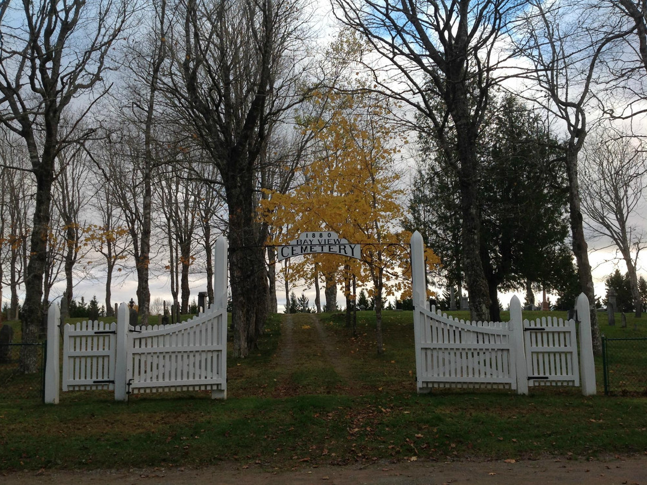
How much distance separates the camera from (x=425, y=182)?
15.7m

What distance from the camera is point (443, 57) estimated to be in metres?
13.7

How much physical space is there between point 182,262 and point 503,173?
13.4 m

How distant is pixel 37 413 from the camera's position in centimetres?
933

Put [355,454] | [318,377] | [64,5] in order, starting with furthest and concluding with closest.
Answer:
1. [64,5]
2. [318,377]
3. [355,454]

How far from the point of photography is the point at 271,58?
1742 centimetres

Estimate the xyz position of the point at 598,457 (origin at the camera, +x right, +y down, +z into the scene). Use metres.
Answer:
(3.61, 2.84, 7.31)

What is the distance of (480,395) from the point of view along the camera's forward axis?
32.5 feet

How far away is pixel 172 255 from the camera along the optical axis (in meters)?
28.6

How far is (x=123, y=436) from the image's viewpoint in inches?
320

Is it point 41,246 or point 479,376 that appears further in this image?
point 41,246

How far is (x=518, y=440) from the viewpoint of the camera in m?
7.81

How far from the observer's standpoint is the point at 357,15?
13407 millimetres

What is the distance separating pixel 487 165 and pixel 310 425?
950 cm

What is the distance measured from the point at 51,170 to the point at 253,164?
5.41m

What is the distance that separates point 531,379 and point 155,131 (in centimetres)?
1833

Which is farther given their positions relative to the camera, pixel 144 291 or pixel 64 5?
pixel 144 291

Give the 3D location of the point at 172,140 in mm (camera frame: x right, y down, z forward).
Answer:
(-5764, -3915, 21216)

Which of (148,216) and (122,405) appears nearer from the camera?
(122,405)

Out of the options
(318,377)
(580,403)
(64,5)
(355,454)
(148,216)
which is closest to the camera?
(355,454)

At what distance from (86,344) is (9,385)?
11.1 ft

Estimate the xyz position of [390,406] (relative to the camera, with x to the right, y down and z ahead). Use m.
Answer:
(1.12, 2.74, 9.31)

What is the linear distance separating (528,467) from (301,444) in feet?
9.93
